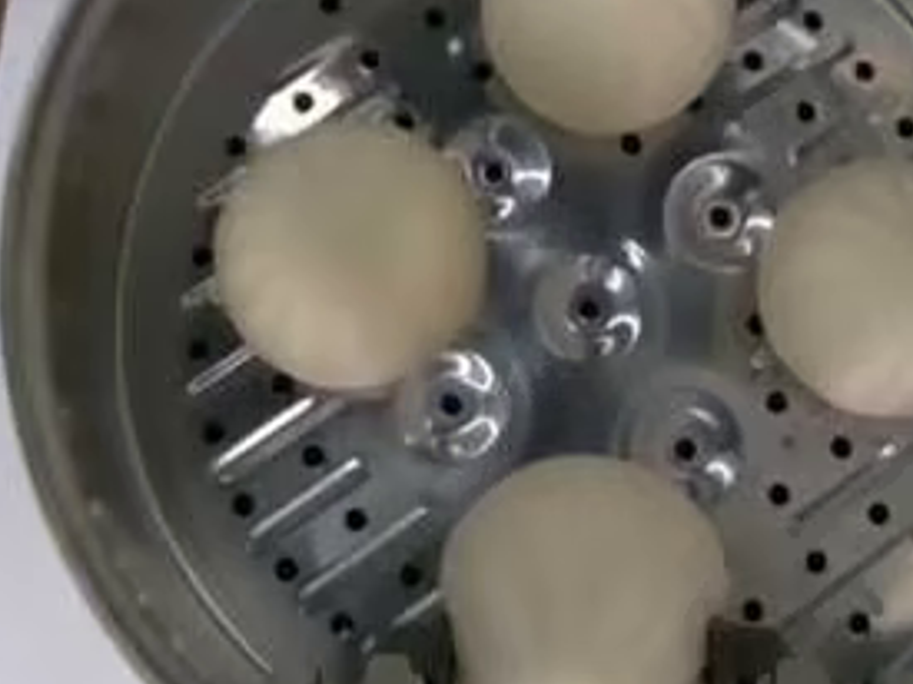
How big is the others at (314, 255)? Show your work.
Physical size: about 7.5 cm
Edge pixels: (214, 255), (486, 255)
Apparent size = 486 - 214 = 272 px
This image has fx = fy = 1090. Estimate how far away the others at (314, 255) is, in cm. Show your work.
Distance = focal length * physical size / apparent size = 1090 * 7.5 / 272 = 30.1 cm
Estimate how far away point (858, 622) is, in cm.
32.3
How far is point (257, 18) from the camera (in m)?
0.336
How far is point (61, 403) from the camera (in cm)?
25.6
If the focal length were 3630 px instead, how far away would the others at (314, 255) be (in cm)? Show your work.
Distance = focal length * physical size / apparent size = 3630 * 7.5 / 272 = 100.1 cm
